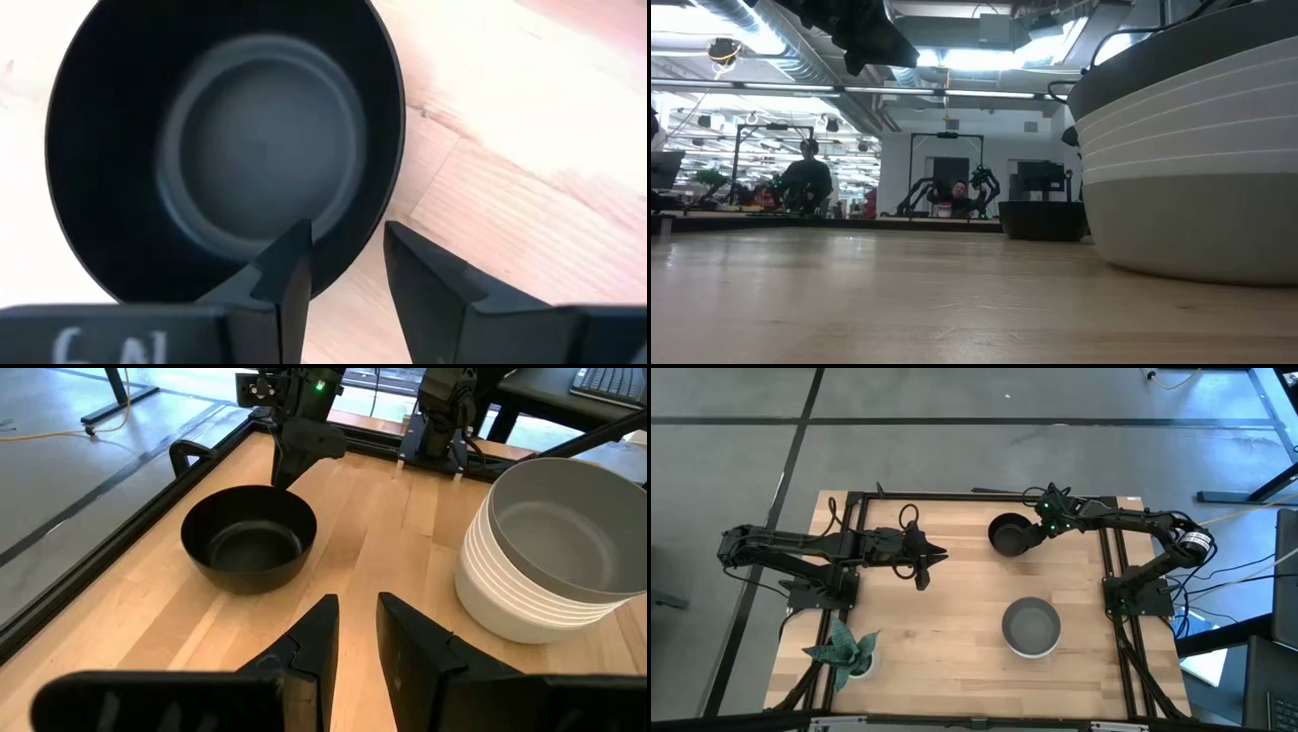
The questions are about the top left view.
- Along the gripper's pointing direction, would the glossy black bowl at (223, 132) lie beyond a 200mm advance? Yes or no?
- No.
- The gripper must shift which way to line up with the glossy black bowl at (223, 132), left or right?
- Left.
